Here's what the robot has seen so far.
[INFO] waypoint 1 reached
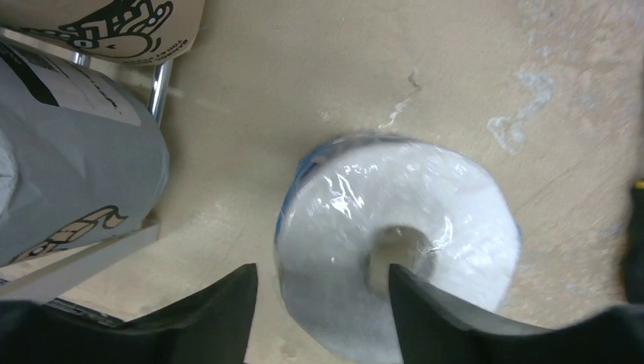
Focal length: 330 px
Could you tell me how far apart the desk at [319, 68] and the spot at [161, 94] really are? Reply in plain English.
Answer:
They're about 4.2 in apart.
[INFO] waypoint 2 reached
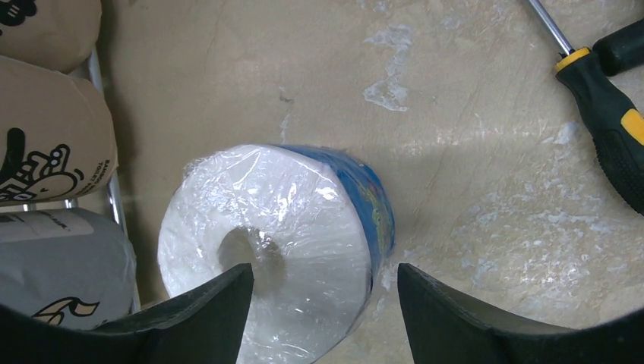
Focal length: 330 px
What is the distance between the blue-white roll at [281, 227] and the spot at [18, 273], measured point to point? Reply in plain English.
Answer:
~7.0 in
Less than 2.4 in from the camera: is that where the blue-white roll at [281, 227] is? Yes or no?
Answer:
no
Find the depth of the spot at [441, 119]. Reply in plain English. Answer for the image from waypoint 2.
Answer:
About 8.6 in.
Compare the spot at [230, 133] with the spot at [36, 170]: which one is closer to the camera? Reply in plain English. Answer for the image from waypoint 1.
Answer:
The spot at [36, 170] is the nearer one.
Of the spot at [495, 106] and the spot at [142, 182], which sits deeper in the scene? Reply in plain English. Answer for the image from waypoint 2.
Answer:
That would be the spot at [142, 182].
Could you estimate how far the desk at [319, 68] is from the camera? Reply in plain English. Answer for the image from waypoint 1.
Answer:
The camera is 9.3 in from the desk at [319, 68].
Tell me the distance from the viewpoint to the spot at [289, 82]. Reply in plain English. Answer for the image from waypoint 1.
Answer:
Around 9.3 in.
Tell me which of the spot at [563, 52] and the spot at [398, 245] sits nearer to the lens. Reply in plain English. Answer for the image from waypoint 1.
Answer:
Pretty sure it's the spot at [398, 245].
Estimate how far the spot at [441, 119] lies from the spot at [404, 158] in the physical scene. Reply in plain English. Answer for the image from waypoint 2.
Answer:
Just about 1.4 in.
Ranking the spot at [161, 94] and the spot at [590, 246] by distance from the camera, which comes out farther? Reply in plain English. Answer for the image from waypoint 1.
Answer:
Looks like the spot at [590, 246].
